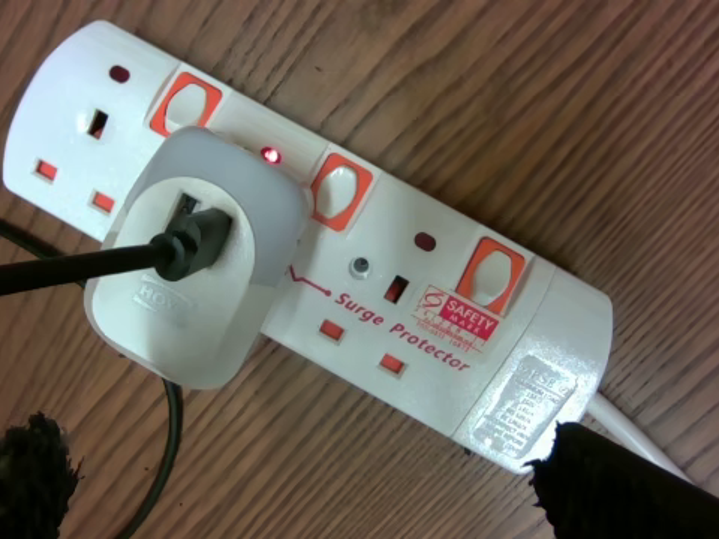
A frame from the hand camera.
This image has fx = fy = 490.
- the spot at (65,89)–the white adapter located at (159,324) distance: 8.6cm.
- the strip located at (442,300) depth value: 15.4cm.
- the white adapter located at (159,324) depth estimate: 12.5cm.
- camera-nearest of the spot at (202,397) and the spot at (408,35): The spot at (408,35).
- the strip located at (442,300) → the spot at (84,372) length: 15.1cm.
